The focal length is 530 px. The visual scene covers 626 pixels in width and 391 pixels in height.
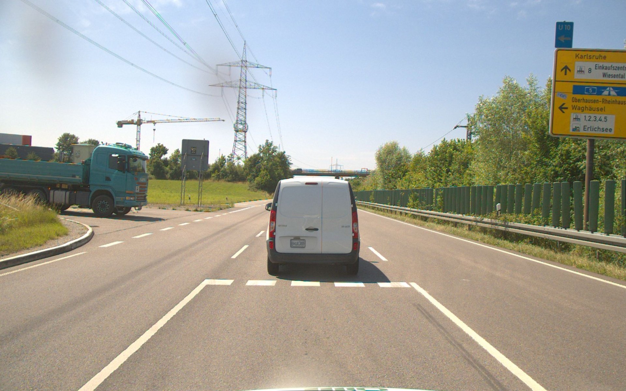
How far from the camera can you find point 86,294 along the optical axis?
786 centimetres

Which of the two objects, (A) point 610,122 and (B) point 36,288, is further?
(A) point 610,122

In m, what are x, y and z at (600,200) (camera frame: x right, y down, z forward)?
(6.94, 0.19, 12.93)

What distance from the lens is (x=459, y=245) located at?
1632 centimetres

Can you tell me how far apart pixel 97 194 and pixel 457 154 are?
70.2 ft

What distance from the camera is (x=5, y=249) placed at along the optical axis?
11.3m

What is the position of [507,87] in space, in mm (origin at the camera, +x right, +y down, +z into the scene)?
(9038, -4777, 25085)

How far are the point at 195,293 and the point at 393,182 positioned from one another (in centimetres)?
4366

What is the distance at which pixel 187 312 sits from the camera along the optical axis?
22.3ft

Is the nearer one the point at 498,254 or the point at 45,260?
the point at 45,260

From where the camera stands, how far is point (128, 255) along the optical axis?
12438 mm

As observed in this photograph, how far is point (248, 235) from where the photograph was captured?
18.6 metres

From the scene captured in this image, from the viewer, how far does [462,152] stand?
111 ft

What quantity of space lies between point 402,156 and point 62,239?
49582 mm

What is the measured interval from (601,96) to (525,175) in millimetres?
7203

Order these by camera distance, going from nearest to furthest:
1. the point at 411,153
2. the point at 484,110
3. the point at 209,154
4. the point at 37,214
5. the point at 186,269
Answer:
the point at 186,269 < the point at 37,214 < the point at 484,110 < the point at 209,154 < the point at 411,153

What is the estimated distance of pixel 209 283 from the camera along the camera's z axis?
29.0 feet

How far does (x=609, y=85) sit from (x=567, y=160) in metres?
4.83

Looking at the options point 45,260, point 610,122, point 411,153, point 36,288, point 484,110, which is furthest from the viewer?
point 411,153

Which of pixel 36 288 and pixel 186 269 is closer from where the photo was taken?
pixel 36 288

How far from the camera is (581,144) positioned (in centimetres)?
1879

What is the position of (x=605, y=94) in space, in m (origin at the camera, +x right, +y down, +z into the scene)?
(8.48, -2.76, 15.54)

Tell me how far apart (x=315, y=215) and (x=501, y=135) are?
17607 millimetres
